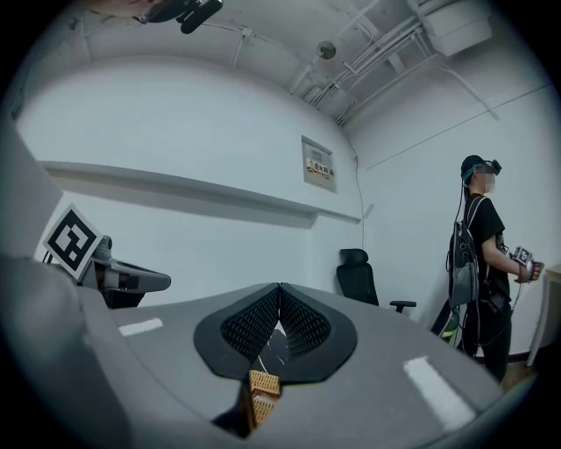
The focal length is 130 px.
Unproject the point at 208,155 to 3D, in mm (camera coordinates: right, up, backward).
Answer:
(-438, 382, -689)

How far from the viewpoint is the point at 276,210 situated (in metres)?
1.023

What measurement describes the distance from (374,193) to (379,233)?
468 mm

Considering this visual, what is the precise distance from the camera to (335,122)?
1656mm

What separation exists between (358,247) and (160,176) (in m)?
1.788

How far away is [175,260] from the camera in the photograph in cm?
61.9

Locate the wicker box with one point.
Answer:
[261,387]

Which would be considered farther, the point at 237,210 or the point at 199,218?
the point at 237,210

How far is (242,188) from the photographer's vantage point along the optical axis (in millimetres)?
758

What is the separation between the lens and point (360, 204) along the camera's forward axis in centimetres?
141.0

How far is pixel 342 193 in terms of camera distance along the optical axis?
49.63 inches

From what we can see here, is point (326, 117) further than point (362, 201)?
Yes

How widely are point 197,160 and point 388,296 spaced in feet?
6.473

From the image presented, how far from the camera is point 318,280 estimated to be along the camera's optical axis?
97.4 centimetres

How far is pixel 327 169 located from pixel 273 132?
66.4 centimetres

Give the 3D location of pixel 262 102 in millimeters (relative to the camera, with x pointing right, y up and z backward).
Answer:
(-178, 1121, -1010)

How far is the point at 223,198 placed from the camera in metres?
0.838

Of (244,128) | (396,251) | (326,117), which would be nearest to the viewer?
(244,128)
